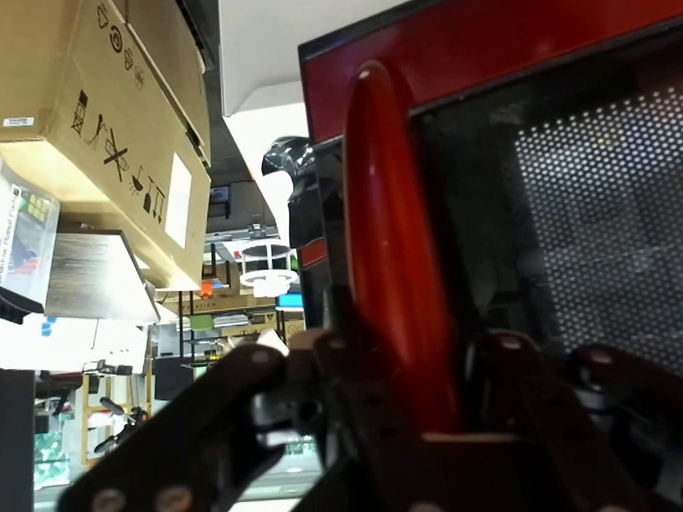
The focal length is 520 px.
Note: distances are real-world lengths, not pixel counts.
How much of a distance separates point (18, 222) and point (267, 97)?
0.710 metres

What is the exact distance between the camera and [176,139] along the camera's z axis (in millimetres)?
1289

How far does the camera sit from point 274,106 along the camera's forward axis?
0.318m

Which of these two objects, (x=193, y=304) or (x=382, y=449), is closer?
(x=382, y=449)

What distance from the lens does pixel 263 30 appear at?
1.067 ft

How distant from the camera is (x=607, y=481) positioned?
0.077 metres

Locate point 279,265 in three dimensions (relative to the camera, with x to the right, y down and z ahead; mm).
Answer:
(-390, 60, 3259)

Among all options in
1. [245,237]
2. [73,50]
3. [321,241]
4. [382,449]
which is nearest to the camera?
[382,449]

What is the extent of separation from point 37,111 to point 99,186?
6.84 inches

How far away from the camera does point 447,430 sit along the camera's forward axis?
12.8 cm

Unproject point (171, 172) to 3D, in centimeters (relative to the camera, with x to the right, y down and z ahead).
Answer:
(-41.8, -20.5, 125.1)

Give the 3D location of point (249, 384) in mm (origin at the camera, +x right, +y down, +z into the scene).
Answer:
(-19, 27, 107)

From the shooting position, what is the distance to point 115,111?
3.157ft

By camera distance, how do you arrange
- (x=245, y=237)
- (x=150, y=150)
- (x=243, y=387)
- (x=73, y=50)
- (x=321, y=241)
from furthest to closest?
(x=245, y=237), (x=150, y=150), (x=73, y=50), (x=321, y=241), (x=243, y=387)

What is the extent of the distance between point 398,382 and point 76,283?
1.115 metres

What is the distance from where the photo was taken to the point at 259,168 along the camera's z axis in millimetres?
381

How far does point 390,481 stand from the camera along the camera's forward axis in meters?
0.074

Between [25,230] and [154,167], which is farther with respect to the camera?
[154,167]

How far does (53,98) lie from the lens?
2.518 ft

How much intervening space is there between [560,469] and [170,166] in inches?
50.42

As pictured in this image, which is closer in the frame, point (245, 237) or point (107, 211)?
point (107, 211)

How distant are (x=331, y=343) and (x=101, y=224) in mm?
1023

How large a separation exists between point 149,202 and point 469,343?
3.571 feet
